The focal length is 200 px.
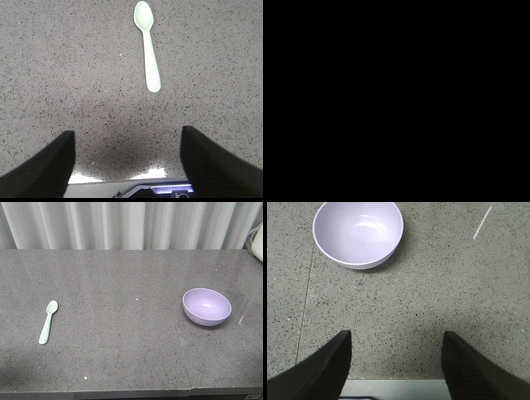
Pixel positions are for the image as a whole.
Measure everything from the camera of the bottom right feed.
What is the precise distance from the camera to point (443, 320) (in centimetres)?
31.6

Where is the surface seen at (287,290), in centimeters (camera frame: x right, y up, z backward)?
(-17.4, 0.7, -32.7)

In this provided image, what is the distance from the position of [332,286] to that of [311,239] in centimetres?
9.7

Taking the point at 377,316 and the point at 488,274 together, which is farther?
the point at 488,274

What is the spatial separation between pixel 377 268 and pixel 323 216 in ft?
0.373

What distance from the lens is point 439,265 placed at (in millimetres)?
347

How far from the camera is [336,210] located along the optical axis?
0.328 metres

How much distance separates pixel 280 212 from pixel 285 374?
39.4 cm

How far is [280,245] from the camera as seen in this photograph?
35.3cm

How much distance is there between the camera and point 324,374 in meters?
0.078

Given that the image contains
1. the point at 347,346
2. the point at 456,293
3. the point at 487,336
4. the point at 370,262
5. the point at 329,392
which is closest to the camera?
the point at 329,392

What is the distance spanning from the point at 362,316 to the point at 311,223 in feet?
0.651

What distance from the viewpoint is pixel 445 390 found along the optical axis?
284 millimetres

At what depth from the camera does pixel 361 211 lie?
1.126 feet

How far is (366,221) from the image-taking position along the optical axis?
1.152 ft

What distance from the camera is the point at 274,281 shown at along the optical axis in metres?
0.332

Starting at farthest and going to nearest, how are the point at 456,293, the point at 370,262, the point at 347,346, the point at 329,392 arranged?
the point at 456,293
the point at 370,262
the point at 347,346
the point at 329,392

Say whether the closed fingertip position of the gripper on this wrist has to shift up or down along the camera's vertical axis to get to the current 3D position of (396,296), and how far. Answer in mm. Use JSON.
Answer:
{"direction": "up", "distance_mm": 27}

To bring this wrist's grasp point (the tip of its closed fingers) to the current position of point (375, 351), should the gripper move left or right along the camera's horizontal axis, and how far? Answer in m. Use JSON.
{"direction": "left", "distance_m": 0.033}

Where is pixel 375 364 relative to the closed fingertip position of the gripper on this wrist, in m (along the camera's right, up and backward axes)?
(-0.033, -0.070, -0.173)

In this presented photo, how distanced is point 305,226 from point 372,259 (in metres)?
0.143

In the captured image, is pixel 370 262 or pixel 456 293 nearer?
pixel 370 262

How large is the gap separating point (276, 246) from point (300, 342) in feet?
0.564

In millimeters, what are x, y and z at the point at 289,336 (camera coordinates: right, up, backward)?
(-159, -62, -303)

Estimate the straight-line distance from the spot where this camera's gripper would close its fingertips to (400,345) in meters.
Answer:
0.187

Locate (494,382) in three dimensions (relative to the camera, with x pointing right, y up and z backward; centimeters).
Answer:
(3.2, -3.0, -6.9)

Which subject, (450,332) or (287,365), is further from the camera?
(287,365)
